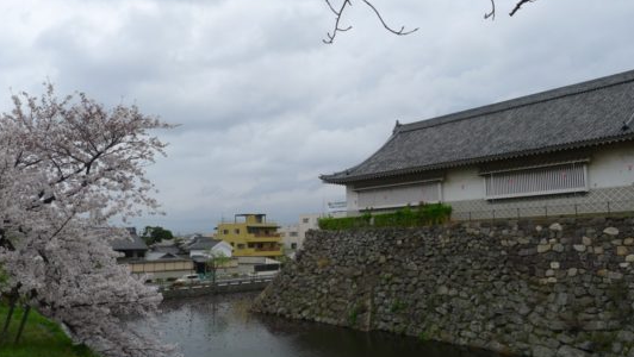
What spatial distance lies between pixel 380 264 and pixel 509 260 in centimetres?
510

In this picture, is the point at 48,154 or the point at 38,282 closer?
the point at 38,282

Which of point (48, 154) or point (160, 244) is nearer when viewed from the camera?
point (48, 154)

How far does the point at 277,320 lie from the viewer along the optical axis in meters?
19.4

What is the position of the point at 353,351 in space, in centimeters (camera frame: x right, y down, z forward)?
(107, 508, 1375)

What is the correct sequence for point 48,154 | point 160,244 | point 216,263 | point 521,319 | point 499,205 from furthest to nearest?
point 160,244, point 216,263, point 499,205, point 521,319, point 48,154

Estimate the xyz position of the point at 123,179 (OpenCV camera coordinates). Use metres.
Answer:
(-3.76, 0.02, 9.38)

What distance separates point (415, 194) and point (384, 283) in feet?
12.2

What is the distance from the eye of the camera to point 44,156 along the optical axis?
30.0 feet

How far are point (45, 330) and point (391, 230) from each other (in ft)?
37.2

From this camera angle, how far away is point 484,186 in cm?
1597

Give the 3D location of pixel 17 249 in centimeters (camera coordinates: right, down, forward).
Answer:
(-490, 116, 796)

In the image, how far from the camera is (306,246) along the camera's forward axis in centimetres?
2141

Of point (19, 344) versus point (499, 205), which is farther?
point (499, 205)

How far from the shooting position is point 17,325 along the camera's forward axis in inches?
435

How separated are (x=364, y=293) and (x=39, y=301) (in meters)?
11.3

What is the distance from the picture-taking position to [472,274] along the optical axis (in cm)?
1443

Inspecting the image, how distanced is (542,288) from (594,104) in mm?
7109

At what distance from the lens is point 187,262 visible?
39.1 meters

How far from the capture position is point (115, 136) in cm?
939

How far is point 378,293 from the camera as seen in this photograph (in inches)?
669

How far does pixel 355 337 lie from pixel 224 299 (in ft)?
46.5

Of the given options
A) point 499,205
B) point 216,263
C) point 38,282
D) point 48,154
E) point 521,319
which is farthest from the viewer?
point 216,263
